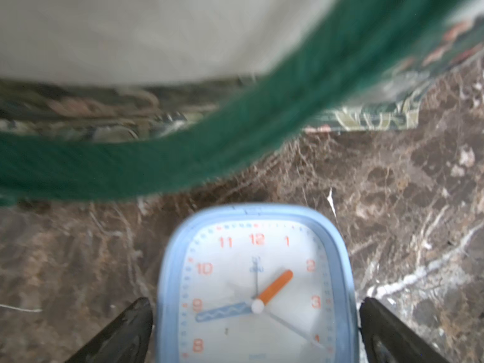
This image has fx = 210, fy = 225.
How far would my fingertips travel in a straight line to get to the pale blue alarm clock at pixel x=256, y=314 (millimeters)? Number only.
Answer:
2
